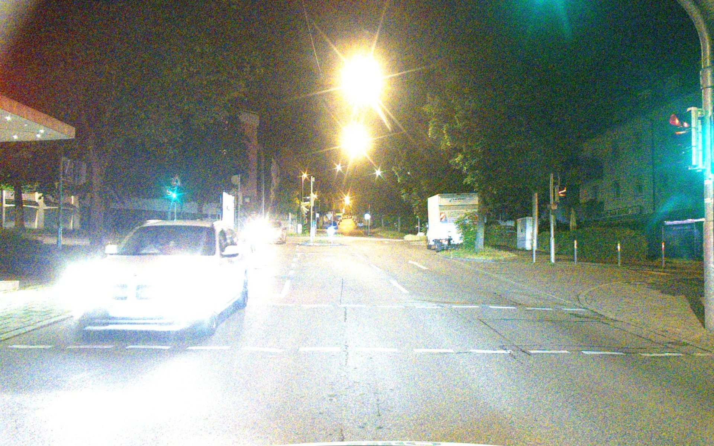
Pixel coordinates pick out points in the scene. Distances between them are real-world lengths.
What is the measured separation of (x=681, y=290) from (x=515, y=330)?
21.6 feet

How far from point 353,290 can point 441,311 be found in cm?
339

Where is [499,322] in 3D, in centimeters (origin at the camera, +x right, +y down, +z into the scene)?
(218, 156, 957)

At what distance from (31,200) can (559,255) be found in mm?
41930

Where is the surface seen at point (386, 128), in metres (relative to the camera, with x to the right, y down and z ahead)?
(1.76, -6.51, 45.16)

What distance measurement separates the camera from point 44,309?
985 centimetres

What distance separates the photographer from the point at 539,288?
14597 millimetres

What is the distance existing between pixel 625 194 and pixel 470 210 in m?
15.1

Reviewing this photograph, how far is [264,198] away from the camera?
2703 inches

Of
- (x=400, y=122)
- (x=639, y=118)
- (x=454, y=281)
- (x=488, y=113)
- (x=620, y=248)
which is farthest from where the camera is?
(x=400, y=122)

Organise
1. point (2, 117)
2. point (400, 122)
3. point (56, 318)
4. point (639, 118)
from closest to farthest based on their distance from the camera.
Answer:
point (56, 318)
point (2, 117)
point (639, 118)
point (400, 122)

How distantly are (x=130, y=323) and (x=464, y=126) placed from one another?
2054 centimetres

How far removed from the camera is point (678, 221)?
3439 centimetres

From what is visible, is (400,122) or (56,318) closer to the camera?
(56,318)

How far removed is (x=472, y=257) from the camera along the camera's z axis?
25746 millimetres

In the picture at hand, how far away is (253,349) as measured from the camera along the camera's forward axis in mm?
7359

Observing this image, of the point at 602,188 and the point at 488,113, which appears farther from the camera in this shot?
the point at 602,188

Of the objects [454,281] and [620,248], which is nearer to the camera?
[454,281]

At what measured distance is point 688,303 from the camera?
11527 millimetres

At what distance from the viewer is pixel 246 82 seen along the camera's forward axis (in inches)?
775

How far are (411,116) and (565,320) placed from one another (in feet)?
113

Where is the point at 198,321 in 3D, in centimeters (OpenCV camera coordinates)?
(-219, 130, 801)

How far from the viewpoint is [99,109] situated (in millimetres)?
18665
